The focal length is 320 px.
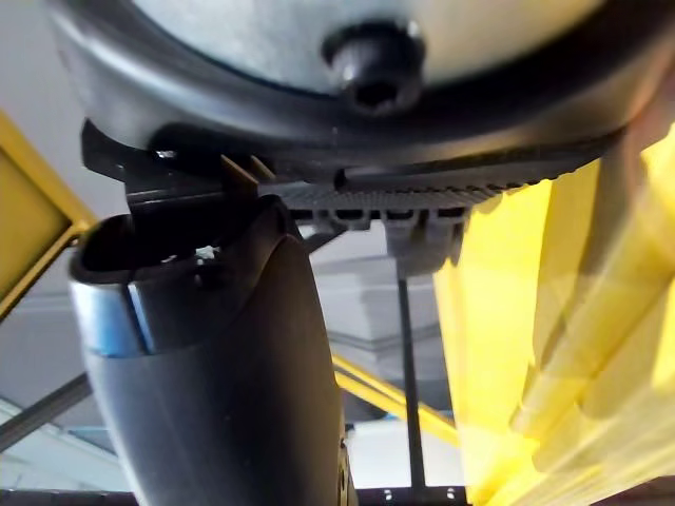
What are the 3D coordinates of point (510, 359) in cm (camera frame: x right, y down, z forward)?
(6.5, 4.0, 12.5)

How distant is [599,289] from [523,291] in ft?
0.132

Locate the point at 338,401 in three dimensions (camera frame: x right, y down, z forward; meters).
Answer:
(-0.002, 0.038, 0.085)

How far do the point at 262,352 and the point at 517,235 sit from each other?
0.069 m

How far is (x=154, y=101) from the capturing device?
44 millimetres

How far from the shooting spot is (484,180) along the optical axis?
0.059 metres

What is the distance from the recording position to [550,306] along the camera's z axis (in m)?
0.098

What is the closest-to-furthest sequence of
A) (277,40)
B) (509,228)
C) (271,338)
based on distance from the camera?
(277,40) < (271,338) < (509,228)

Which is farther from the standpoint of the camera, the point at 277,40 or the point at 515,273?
the point at 515,273

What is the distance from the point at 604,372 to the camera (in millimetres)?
78

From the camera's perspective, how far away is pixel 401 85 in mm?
39

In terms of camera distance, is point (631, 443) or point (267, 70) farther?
point (631, 443)

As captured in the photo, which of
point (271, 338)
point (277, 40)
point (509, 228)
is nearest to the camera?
point (277, 40)

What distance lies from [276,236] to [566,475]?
0.441 feet

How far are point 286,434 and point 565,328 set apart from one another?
0.080 metres

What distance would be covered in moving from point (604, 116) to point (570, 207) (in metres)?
0.023

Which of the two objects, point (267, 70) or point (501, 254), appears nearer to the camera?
point (267, 70)

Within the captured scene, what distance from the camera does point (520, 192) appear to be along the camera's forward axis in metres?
0.078

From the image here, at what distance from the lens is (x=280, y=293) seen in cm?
6.2

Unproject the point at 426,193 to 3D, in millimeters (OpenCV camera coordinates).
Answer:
(17, -13, 66)

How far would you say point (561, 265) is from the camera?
0.076 m

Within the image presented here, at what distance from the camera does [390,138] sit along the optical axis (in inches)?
1.88
